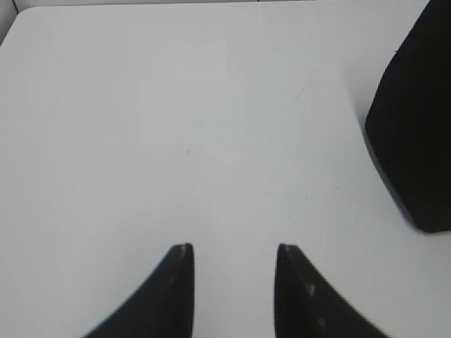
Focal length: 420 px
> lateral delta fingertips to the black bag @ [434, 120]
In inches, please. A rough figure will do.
7 in to the right.
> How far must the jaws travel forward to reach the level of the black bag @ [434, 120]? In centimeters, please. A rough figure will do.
24 cm or so.
